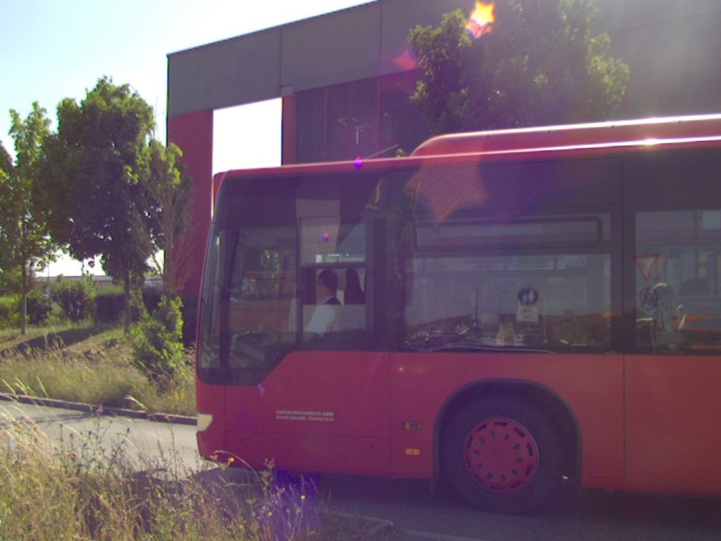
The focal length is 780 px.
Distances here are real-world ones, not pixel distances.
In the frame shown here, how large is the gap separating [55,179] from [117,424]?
12457mm

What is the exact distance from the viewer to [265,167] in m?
6.66

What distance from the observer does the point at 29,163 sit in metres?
27.0

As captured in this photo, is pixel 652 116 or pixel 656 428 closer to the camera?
pixel 656 428

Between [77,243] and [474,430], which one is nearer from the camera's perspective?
[474,430]

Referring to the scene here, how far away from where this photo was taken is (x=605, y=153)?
605 cm

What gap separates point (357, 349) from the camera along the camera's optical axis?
6.92m

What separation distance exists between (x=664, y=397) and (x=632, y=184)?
61.0 inches

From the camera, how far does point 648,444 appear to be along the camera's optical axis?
6.19 meters

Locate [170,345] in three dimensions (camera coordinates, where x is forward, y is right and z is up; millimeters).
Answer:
(13762, -3432, -1313)

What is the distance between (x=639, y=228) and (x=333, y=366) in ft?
11.8

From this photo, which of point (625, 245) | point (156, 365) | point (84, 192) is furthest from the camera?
point (84, 192)

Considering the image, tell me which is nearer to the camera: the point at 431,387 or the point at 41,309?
the point at 431,387

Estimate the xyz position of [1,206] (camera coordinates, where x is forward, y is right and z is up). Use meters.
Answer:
(25.51, -12.17, 2.13)

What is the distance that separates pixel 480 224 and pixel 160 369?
29.0ft

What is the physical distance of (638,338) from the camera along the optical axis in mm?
6691

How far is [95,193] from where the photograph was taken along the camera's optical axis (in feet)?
73.4

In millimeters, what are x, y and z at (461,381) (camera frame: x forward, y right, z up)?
(6076, 763, -833)

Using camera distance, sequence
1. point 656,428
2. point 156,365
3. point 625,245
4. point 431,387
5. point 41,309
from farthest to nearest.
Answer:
1. point 41,309
2. point 156,365
3. point 625,245
4. point 431,387
5. point 656,428

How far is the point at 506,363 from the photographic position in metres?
6.03

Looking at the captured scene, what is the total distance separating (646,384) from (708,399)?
41cm

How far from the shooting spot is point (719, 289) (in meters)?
7.83

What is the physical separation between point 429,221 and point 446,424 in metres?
1.53
